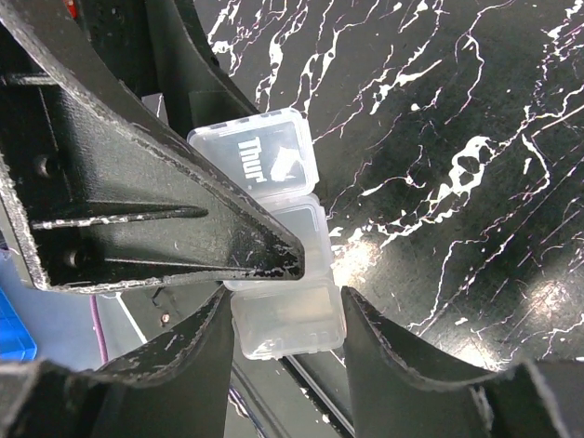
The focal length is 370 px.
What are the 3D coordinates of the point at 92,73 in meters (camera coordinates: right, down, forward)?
(-0.052, -0.038, 0.094)

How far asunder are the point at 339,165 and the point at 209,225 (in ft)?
0.706

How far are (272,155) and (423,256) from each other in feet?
0.620

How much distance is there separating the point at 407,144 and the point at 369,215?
0.062m

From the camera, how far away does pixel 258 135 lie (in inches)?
4.67

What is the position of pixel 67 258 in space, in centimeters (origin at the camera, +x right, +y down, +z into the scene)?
(-7.0, 1.2, 11.2)

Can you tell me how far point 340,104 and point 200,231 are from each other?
9.32 inches

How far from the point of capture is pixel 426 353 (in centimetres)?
7.7

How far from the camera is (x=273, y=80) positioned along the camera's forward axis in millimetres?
353

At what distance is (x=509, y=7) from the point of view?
25.0 cm

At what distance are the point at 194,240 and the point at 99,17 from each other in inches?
3.41

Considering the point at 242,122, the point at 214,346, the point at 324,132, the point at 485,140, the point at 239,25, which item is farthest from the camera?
the point at 239,25

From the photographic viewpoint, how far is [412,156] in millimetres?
279

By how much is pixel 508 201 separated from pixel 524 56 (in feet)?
0.324

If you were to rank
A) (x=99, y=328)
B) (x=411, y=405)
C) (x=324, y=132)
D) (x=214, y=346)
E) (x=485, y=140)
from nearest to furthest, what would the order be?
(x=411, y=405), (x=214, y=346), (x=485, y=140), (x=324, y=132), (x=99, y=328)

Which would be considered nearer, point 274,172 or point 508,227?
point 274,172

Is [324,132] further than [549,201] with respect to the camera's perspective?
Yes

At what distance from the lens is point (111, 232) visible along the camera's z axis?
0.117 metres

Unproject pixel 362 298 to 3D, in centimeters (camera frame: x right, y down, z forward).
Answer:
(2.3, 2.6, 11.9)

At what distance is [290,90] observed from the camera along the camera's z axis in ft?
1.122

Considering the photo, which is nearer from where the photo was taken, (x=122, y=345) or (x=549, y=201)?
(x=549, y=201)

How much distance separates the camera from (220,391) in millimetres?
103

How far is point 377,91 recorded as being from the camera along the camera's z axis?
297 mm
